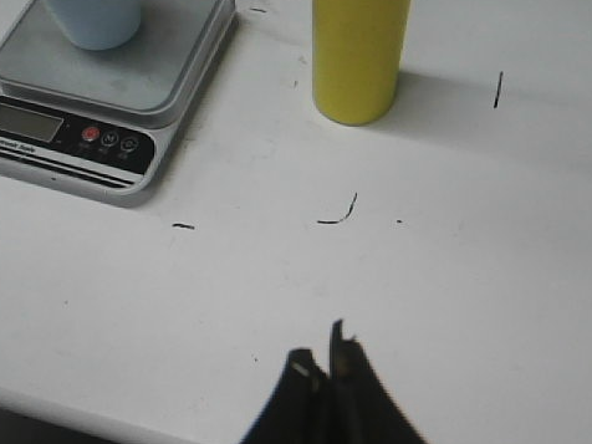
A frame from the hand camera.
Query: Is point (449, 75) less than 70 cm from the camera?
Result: yes
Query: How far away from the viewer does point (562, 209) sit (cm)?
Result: 42.0 cm, roughly.
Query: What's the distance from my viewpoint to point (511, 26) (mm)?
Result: 508 mm, roughly.
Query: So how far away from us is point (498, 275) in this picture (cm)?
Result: About 39.6 cm.
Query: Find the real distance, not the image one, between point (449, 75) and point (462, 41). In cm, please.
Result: They're about 3.9 cm apart.
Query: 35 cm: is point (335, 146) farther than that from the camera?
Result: yes
